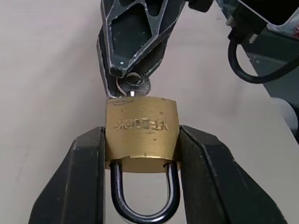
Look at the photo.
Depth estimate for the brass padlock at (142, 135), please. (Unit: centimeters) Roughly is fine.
9 cm
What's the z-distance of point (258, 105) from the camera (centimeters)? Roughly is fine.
28 cm
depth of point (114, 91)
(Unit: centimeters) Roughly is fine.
10 cm
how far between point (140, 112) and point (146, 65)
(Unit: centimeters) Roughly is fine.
2 cm
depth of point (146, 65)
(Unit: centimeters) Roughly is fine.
11 cm
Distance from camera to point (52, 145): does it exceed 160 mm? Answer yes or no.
yes
